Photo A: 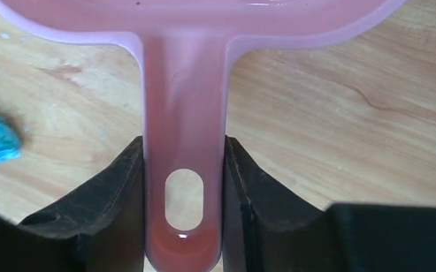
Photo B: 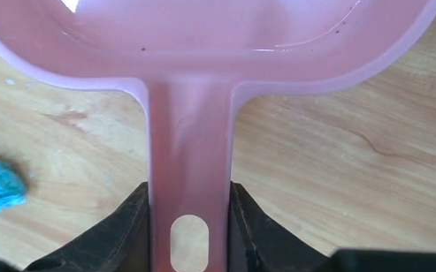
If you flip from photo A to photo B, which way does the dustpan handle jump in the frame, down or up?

down

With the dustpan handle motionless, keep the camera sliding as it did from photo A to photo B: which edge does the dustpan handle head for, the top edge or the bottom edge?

the bottom edge

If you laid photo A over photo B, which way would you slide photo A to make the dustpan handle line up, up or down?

down

